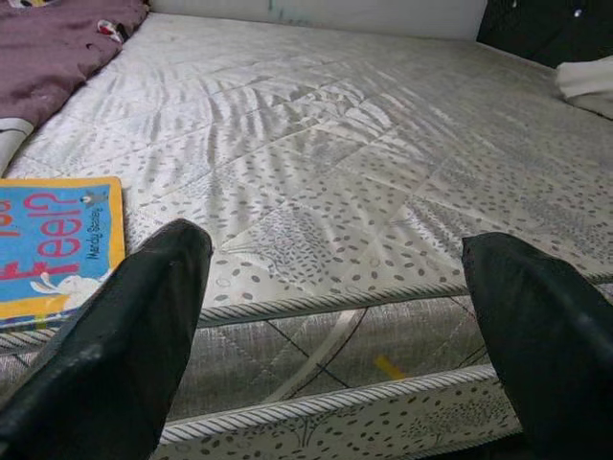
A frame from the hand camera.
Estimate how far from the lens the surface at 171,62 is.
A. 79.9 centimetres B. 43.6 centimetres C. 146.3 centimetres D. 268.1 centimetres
A. 79.9 centimetres
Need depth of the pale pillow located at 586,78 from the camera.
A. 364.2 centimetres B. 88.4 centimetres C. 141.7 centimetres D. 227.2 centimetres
B. 88.4 centimetres
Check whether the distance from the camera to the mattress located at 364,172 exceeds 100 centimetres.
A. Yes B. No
B. No
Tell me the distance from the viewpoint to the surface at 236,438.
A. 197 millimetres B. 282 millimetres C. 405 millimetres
B. 282 millimetres
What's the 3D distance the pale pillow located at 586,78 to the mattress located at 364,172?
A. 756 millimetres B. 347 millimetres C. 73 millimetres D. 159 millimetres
A. 756 millimetres
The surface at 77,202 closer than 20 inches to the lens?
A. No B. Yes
B. Yes
